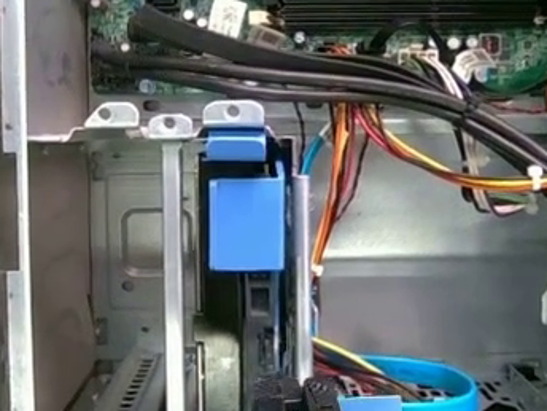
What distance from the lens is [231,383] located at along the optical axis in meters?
0.189

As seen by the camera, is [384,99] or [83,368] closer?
[384,99]

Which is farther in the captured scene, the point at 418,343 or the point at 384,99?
the point at 418,343

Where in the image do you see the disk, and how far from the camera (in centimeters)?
[245,222], 17.9 centimeters

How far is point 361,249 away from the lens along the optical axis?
341 mm

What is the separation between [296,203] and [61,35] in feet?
0.484

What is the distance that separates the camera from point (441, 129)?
1.092ft

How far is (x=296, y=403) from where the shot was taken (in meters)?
0.148

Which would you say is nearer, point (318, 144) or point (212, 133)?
point (212, 133)

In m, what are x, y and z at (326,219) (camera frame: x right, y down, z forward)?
(0.022, 0.005, 0.268)

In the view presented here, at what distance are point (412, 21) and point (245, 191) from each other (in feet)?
0.553

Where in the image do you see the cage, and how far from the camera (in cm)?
(121,244), 33.5 cm

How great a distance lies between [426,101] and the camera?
0.837ft

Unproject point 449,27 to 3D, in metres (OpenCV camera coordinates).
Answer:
(0.087, -0.088, 0.307)

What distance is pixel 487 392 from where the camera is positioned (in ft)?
1.072

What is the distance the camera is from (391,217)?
340 mm

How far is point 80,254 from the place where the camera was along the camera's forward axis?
12.19 inches

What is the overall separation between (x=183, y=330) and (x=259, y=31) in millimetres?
123

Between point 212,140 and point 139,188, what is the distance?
0.170 m

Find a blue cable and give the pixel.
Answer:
(425,400)
